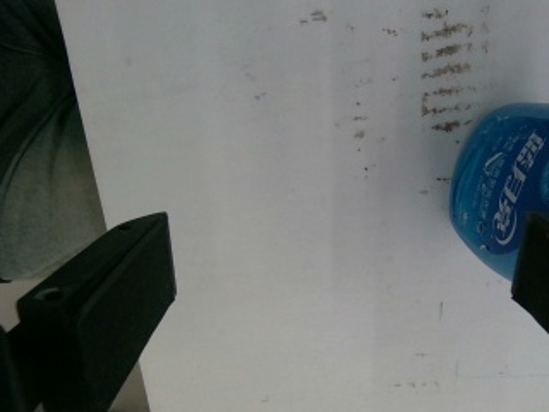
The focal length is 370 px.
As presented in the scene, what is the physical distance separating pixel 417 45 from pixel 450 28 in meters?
0.020

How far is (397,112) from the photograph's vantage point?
0.227 m

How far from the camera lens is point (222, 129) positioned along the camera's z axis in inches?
9.75

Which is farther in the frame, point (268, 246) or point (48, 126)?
point (48, 126)

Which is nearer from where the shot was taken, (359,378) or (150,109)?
(150,109)

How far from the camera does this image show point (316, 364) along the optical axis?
287 millimetres

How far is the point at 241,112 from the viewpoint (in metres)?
0.242

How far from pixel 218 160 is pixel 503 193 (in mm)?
171

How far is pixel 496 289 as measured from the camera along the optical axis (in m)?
0.249

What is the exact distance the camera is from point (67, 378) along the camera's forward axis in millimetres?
63

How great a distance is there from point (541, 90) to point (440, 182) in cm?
8.0

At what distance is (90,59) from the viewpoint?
248 mm

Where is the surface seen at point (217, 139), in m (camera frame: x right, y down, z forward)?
(-0.037, -0.043, 0.250)

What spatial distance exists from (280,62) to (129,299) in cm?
19.0

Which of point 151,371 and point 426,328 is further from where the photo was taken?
point 151,371

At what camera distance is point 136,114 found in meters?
0.253

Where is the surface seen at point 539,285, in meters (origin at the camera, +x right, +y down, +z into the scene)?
(0.063, 0.019, 0.082)

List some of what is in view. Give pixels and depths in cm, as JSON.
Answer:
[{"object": "bottle", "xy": [546, 181], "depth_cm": 14.4}]
